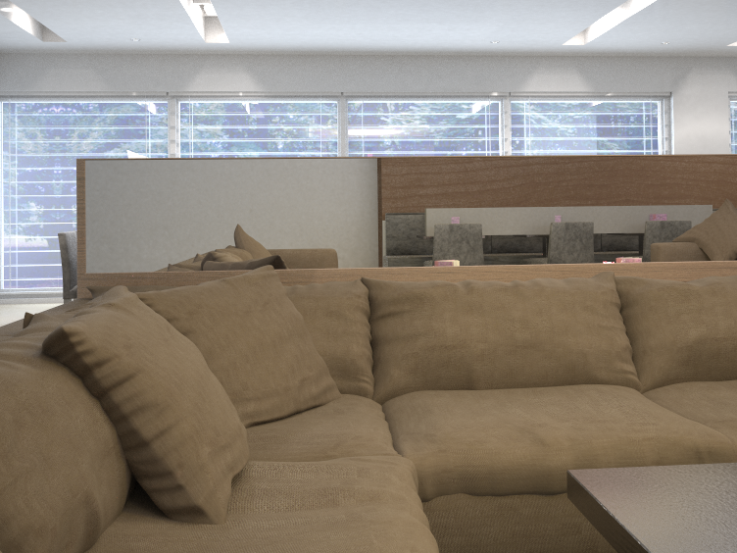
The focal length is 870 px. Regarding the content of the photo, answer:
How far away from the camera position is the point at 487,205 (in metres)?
2.52

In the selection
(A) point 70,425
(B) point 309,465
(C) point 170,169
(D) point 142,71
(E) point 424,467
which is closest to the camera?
(A) point 70,425

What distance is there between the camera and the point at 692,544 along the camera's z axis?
3.72 ft

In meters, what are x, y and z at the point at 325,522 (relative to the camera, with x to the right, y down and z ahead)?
(-0.06, 0.35, 1.29)

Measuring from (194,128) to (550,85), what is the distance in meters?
3.76

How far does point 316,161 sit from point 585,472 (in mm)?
1322

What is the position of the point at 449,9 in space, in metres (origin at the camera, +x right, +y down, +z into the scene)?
(0.66, -2.17, 6.86)

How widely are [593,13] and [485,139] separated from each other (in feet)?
7.67

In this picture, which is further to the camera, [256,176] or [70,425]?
[256,176]

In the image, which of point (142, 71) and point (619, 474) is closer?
point (619, 474)

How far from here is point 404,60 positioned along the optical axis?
8875 millimetres

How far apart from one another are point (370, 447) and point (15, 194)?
8076mm

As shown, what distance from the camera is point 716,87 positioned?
911 cm

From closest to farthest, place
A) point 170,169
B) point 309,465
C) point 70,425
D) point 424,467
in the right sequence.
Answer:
point 70,425
point 309,465
point 424,467
point 170,169

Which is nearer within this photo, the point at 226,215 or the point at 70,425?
the point at 70,425

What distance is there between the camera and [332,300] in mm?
2241

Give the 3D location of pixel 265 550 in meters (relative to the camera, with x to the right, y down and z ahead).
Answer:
(-0.14, 0.36, 1.18)

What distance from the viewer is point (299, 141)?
29.6ft

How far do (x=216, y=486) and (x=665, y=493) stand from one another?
0.68 meters

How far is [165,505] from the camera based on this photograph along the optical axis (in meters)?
1.32

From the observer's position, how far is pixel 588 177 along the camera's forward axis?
2.54 m

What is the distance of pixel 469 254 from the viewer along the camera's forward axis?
253 cm

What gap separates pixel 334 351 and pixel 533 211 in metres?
0.77
